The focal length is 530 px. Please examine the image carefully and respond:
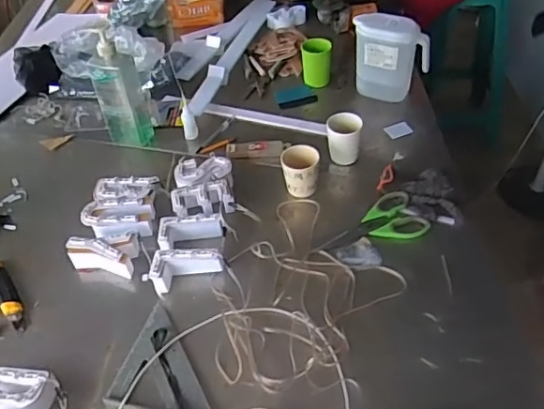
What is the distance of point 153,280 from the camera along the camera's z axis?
0.925 meters

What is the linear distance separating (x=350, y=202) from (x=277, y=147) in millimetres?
200

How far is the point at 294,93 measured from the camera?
1.346 metres

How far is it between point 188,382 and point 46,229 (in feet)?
1.448

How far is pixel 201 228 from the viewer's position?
38.76 inches

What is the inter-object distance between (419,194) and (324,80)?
0.457 m

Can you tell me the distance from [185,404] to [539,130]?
1822 millimetres

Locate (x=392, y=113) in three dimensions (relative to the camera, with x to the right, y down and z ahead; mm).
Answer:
(295, -222, 1265)

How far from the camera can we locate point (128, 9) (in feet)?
5.043

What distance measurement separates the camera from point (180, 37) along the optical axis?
63.70 inches

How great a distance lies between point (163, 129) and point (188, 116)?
71 mm

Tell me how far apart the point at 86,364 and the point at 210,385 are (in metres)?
0.201

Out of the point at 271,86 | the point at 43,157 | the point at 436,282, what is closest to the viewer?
the point at 436,282

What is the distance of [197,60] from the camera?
1.463 metres

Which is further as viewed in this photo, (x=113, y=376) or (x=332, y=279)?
(x=332, y=279)

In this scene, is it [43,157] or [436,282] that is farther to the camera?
[43,157]

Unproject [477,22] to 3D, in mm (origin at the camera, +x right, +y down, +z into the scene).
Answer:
(889, -783, 2187)

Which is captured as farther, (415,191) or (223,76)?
(223,76)

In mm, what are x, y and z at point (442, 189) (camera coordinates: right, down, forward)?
(339, -31, 1033)

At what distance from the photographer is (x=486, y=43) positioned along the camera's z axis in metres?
2.199

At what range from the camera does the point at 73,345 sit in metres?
0.876

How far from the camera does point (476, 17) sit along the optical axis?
216.8 centimetres

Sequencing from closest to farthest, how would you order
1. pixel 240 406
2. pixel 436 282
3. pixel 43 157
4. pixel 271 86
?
1. pixel 240 406
2. pixel 436 282
3. pixel 43 157
4. pixel 271 86
